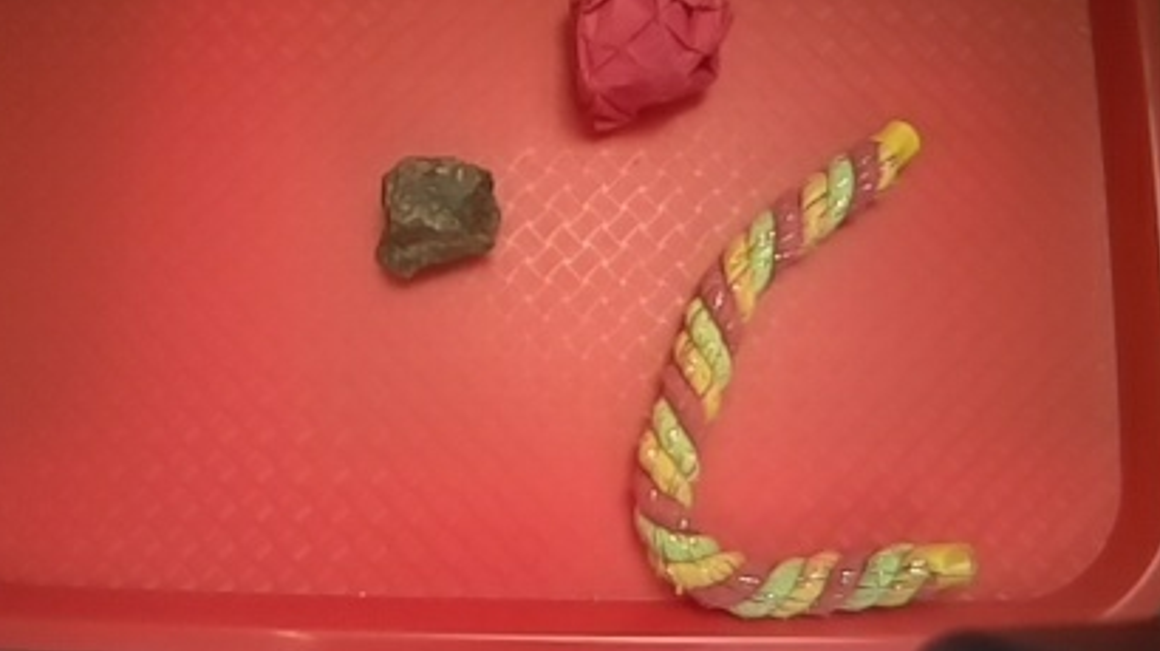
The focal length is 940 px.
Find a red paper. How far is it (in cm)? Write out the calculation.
Location: (646, 32)
Edges: (572, 39), (725, 39)
Size in pixels = 725 − 572 = 153 px
Physical size ≈ 4.4 cm
Distance = focal length × physical size / size in pixels = 940 × 4.4 / 153 = 27.0 cm
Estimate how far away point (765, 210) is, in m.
0.288
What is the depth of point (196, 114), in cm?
29.6
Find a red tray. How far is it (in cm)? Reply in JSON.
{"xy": [142, 493], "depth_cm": 28.5}
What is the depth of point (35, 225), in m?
0.292
